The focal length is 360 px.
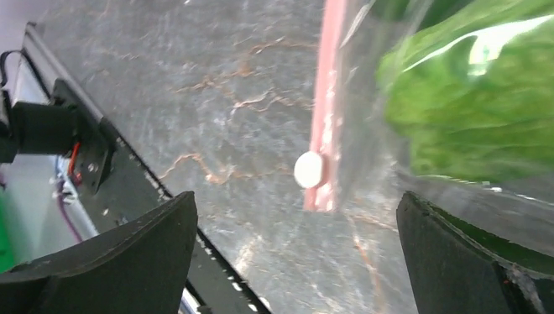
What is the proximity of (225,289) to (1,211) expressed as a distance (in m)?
0.657

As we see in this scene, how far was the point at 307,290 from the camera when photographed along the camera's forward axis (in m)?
0.232

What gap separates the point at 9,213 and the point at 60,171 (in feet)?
0.876

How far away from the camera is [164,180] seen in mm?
349

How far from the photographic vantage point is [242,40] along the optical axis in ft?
0.920

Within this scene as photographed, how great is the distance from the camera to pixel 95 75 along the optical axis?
0.462 metres

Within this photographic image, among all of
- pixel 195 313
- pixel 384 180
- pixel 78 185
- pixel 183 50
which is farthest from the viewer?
pixel 78 185

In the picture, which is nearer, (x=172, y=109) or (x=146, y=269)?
(x=146, y=269)

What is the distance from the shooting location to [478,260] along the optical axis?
79 millimetres

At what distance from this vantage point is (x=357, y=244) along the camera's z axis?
0.209 metres

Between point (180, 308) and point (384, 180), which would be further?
point (180, 308)

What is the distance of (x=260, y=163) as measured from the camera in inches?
10.37

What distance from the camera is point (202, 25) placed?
315 millimetres

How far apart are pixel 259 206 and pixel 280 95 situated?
0.080 meters

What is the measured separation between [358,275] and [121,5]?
0.390 metres

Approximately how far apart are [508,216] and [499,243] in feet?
0.277

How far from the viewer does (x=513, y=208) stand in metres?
0.155

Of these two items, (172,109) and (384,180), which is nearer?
(384,180)

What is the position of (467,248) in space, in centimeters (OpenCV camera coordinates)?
(4.6, 2.2, 8.5)

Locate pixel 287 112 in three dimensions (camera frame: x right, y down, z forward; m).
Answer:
(0.008, -0.031, 0.247)

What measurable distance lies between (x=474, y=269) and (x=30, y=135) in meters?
0.467

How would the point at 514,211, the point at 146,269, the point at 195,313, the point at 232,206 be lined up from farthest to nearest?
the point at 195,313, the point at 232,206, the point at 514,211, the point at 146,269

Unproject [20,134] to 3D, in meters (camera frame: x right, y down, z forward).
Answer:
(-0.279, -0.024, 0.412)
